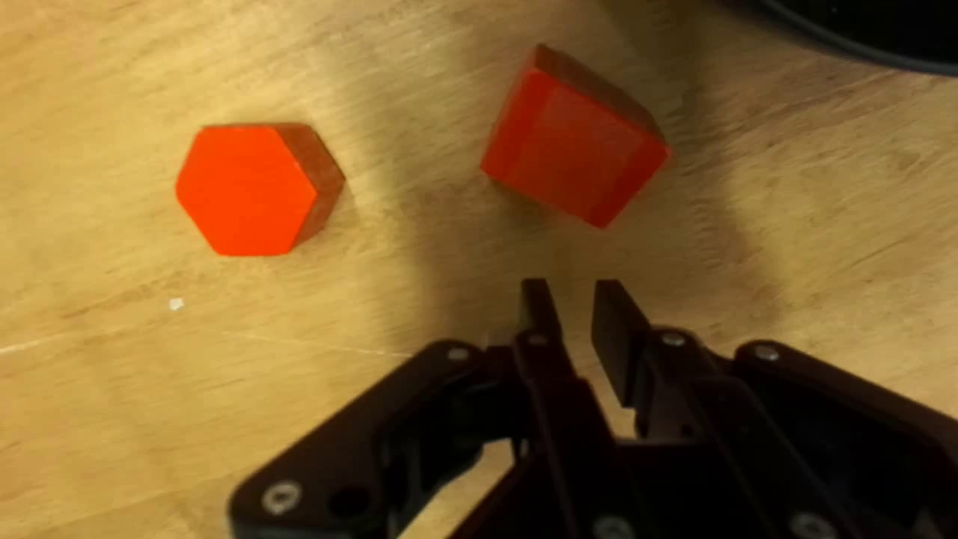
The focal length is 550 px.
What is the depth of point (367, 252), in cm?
18.0
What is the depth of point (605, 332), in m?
0.162
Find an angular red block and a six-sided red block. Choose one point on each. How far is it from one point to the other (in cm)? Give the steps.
Angular red block: at (580, 145), depth ~ 14.0 cm
Six-sided red block: at (248, 192), depth ~ 14.5 cm
Gap across the image ~ 8.8 cm
Depth gap = 14.5 - 14.0 = 0.5 cm
Total distance = sqrt(gap across the image**2 + depth gap**2) = sqrt(8.8**2 + 0.5**2) = 8.8 cm
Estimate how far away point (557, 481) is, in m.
0.076
